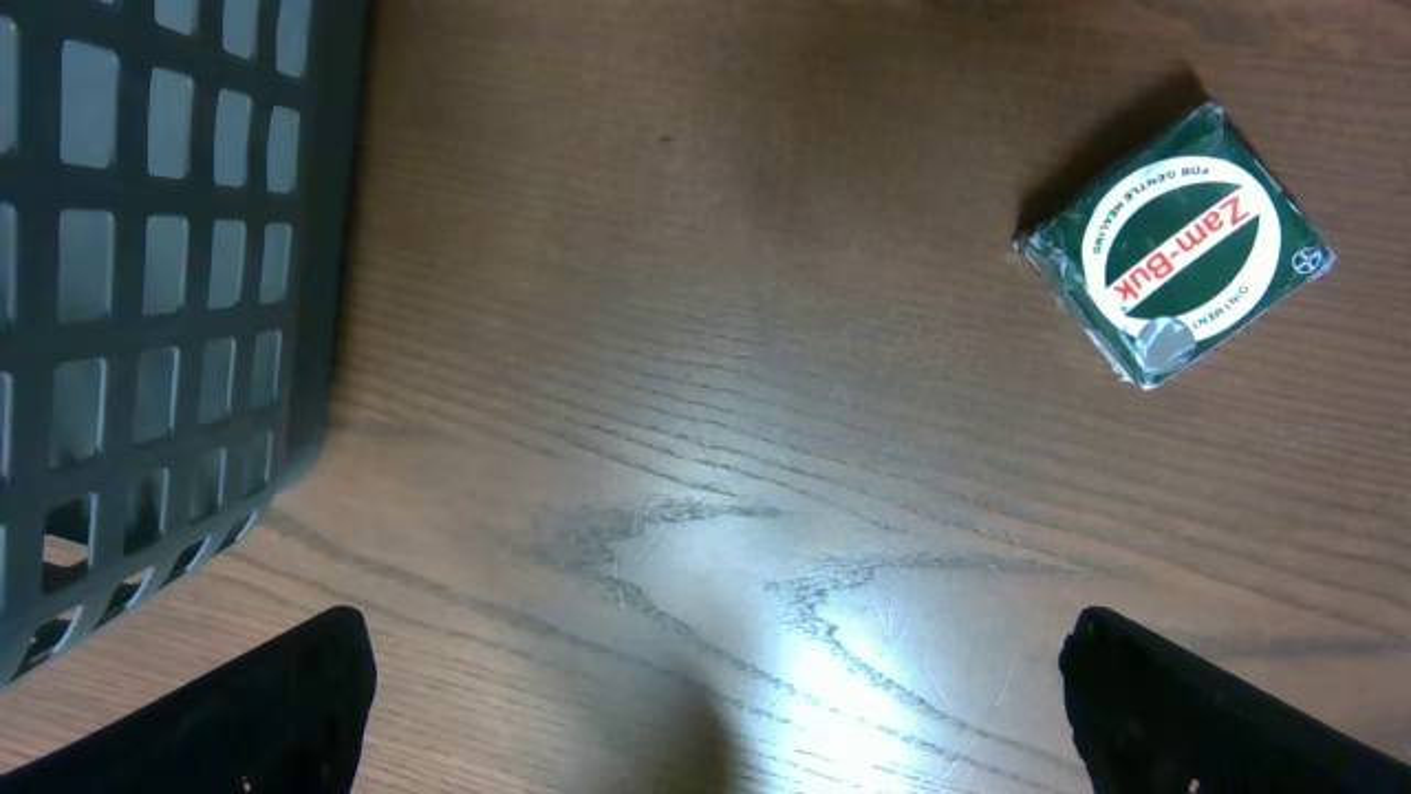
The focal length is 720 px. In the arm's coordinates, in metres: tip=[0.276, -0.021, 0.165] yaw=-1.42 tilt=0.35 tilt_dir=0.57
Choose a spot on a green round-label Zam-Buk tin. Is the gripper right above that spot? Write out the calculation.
Green round-label Zam-Buk tin: at (1182, 245)
Spot straight below the gripper: (777, 422)
Offset right in the picture ≈ 0.124 m
Offset up in the picture ≈ 0.064 m
Picture right, in the arm's axes = (cos(yaw), sin(yaw)) = (cos(-1.42), sin(-1.42)) = (0.150, -0.989)
Picture up, in the arm's axes = (-sin(yaw), cos(yaw)) = (0.989, 0.150)
Move = offset right × picture right + offset up × picture up = 0.124 × (0.150, -0.989) + 0.064 × (0.989, 0.150) = (0.082, -0.113) m
New position = tip + move = (0.276, -0.021) + (0.082, -0.113) = (0.358, -0.134) m
Distance to move = √(0.082² + (-0.113)²) = 0.140 m
Lined up (within 0.02 m)? 0.140 ≥ 0.02, so no
